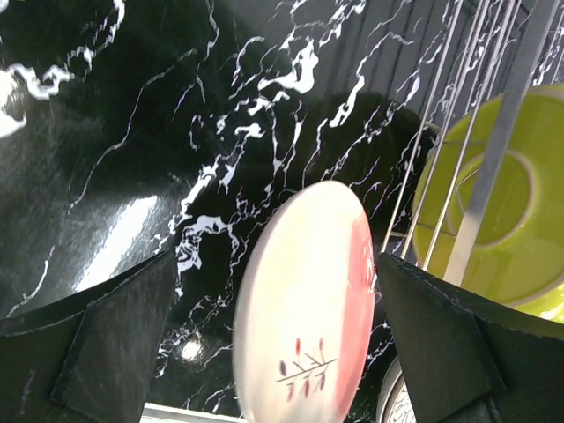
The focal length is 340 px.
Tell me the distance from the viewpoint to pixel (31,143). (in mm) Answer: approx. 192 millimeters
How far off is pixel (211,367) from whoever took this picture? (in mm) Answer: approx. 298 millimeters
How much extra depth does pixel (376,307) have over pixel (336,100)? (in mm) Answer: approx. 105 millimeters
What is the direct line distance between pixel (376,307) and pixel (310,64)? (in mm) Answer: approx. 272 millimeters
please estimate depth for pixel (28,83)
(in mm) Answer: approx. 184 millimeters
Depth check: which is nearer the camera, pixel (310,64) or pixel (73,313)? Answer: pixel (73,313)
